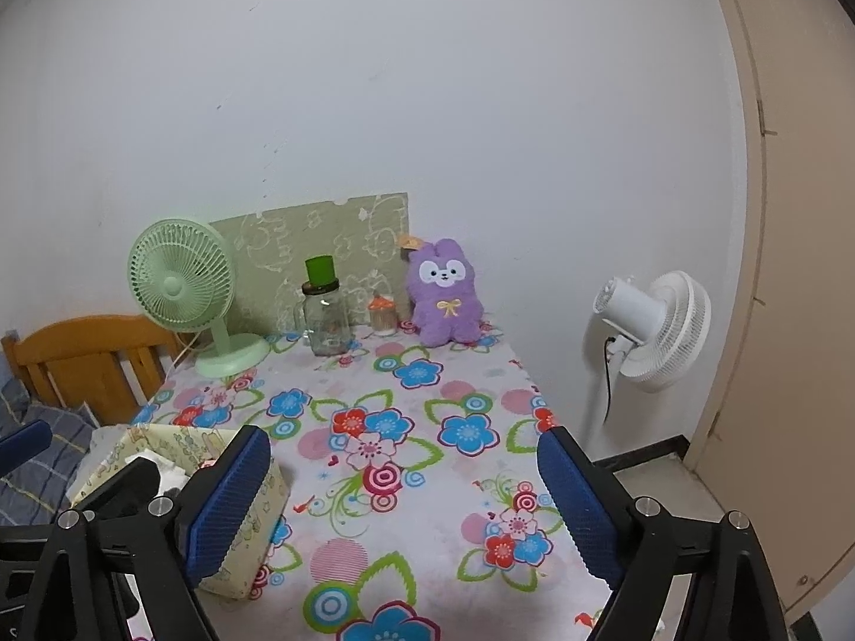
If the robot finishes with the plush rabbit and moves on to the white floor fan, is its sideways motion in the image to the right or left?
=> right
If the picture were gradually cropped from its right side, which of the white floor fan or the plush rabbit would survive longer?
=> the plush rabbit
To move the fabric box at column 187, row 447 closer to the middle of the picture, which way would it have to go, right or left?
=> right
